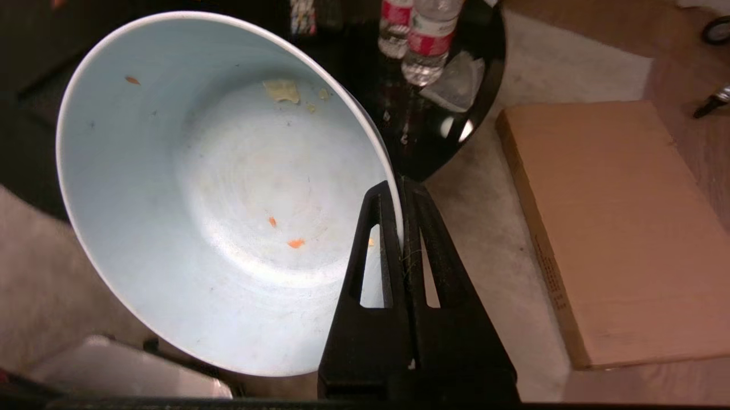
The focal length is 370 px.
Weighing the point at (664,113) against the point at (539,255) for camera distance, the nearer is the point at (539,255).
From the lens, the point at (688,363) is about 0.819 m away.
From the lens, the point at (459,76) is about 0.592 m away.
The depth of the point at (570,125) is 1.037 m.
